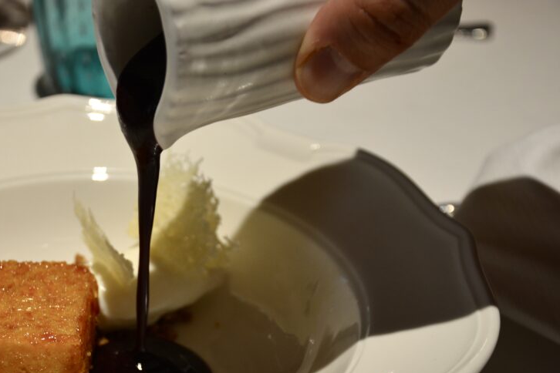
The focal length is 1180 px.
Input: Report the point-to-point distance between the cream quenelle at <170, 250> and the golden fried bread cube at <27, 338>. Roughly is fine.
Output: 71mm
